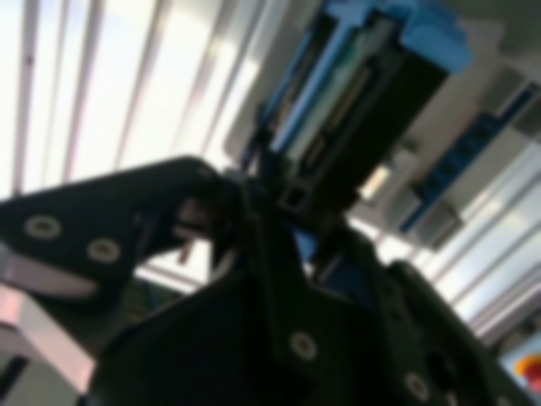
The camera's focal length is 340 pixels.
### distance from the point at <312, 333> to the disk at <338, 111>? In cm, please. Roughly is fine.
6cm

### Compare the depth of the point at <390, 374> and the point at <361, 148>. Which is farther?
the point at <361, 148>

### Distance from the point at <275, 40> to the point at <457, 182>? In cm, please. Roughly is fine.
18cm

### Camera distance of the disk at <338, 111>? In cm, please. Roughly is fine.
10cm

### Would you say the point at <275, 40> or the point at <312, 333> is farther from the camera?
the point at <275, 40>

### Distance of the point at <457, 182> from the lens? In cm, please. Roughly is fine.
27cm

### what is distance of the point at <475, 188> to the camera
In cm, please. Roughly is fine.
27cm

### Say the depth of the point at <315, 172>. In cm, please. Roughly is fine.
11cm

